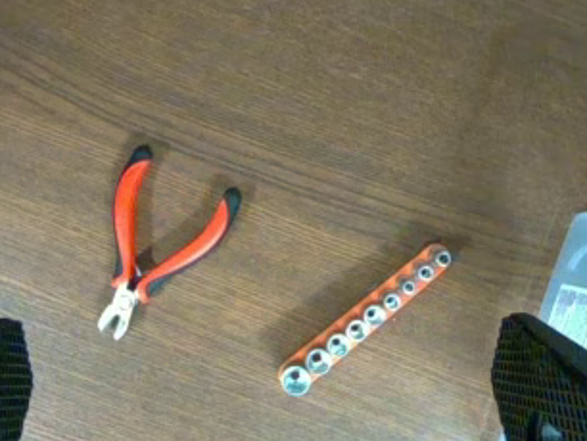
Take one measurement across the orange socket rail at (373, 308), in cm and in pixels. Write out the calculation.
Physical size ≈ 12.5 cm
Edges: (282, 387), (445, 248)
Apparent size = √((445 − 282)² + (387 − 248)²) = 214 px
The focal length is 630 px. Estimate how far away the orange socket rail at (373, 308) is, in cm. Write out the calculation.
Distance = focal length × physical size / apparent size = 630 × 12.5 / 214 = 36.8 cm
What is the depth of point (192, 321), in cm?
36.4
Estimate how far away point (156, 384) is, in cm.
35.9
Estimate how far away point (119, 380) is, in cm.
35.9
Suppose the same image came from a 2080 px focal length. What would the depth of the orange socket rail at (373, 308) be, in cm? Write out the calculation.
Distance = focal length × physical size / apparent size = 2080 × 12.5 / 214 = 121.5 cm
